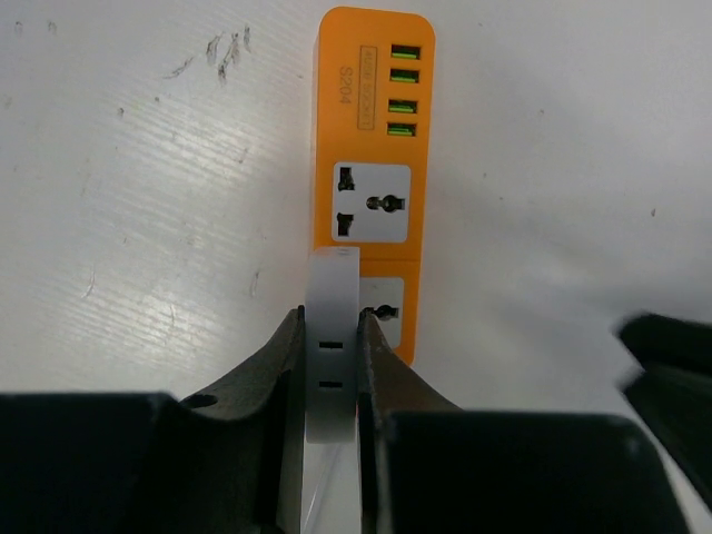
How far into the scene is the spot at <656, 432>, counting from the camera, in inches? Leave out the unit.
5.2
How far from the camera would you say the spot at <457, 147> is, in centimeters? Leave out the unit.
22.0
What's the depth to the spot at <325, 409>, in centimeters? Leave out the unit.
13.1
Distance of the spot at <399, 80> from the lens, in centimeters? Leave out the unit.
18.2
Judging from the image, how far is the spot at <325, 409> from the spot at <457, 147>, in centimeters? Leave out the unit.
15.0
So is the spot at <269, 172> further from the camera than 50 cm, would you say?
No
